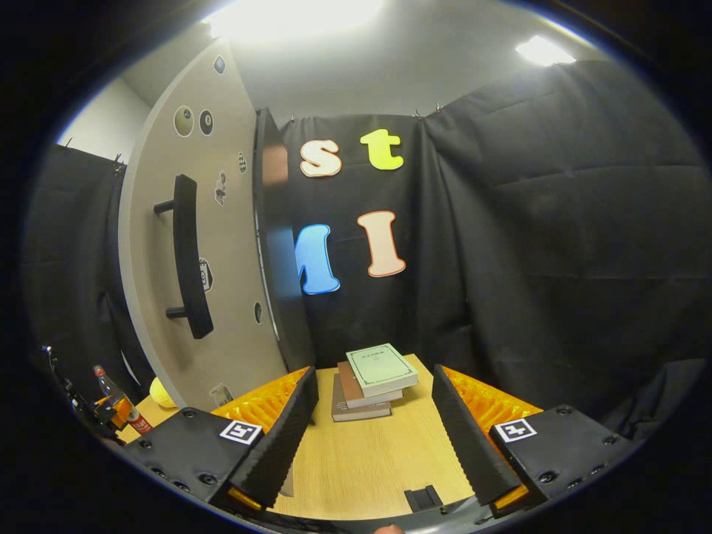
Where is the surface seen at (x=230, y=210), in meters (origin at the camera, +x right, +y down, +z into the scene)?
(-0.192, -0.098, 0.313)

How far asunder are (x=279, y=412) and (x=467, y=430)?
8.8 centimetres

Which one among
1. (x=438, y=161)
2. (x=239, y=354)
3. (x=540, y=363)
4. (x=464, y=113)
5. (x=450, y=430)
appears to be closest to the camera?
(x=450, y=430)

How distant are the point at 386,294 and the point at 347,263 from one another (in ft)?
0.713

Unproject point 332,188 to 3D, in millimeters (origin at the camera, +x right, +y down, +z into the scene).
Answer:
(-105, -385, 963)

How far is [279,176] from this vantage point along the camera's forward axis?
0.591 metres

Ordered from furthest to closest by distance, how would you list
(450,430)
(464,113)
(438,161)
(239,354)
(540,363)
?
(438,161)
(464,113)
(540,363)
(239,354)
(450,430)

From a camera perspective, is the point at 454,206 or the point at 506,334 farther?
the point at 454,206

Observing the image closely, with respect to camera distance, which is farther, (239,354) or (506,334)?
(506,334)

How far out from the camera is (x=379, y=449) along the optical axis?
0.407 metres

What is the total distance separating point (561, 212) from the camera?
511mm

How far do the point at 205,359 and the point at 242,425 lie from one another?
160 mm

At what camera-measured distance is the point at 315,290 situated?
92.6 centimetres

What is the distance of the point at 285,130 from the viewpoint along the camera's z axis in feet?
3.151

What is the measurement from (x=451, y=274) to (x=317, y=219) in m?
0.628

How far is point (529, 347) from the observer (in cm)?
65.9

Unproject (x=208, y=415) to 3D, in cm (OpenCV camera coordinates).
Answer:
(-6.6, 7.1, 6.7)

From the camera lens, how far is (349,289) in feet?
3.137

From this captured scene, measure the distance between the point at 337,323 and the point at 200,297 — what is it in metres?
0.821

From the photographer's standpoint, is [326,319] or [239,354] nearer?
[239,354]

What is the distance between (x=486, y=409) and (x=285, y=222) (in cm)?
65.7

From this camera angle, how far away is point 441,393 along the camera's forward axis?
11.5cm

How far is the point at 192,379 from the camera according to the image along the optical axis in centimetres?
14.9
